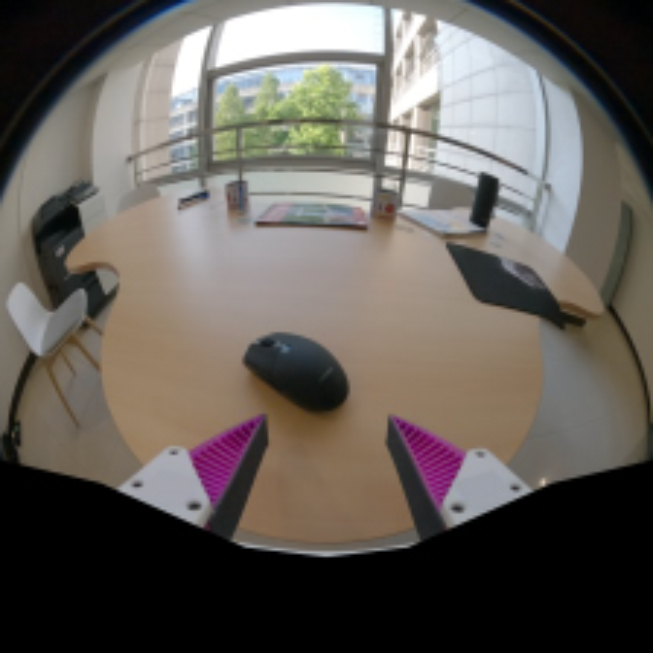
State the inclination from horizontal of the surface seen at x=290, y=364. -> 22°.
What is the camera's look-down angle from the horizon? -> 42°.
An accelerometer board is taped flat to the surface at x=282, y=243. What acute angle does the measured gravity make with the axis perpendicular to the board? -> 0°.
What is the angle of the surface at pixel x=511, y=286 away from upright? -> 90°.
